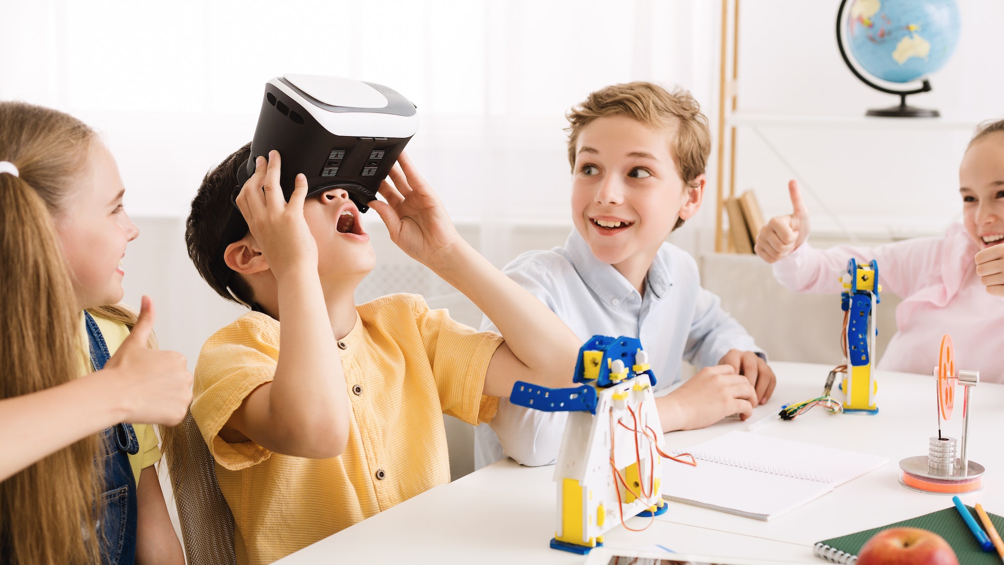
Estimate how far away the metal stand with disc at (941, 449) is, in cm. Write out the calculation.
Opposite edges: (950, 336), (901, 481)
True span across the line of sight ≈ 17.0 cm
Span in pixels = sqrt((950 - 901)^2 + (481 - 336)^2) = 153 px
Focal length ≈ 870 px
Depth = focal length * true span / span in pixels = 870 * 17.0 / 153 = 96.7 cm
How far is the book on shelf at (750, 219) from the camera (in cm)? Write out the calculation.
Opposite edges: (742, 193), (757, 238)
True span across the line of sight ≈ 11.9 cm
Span in pixels = sqrt((757 - 742)^2 + (238 - 193)^2) = 47 px
Depth = focal length * true span / span in pixels = 870 * 11.9 / 47 = 220.3 cm
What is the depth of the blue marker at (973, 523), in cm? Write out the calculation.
Opposite edges: (954, 495), (990, 552)
True span across the line of sight ≈ 6.2 cm
Span in pixels = sqrt((990 - 954)^2 + (552 - 495)^2) = 67 px
Depth = focal length * true span / span in pixels = 870 * 6.2 / 67 = 80.5 cm
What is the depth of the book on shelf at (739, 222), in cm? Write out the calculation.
Opposite edges: (728, 198), (746, 253)
True span across the line of sight ≈ 14.8 cm
Span in pixels = sqrt((746 - 728)^2 + (253 - 198)^2) = 58 px
Depth = focal length * true span / span in pixels = 870 * 14.8 / 58 = 222.0 cm
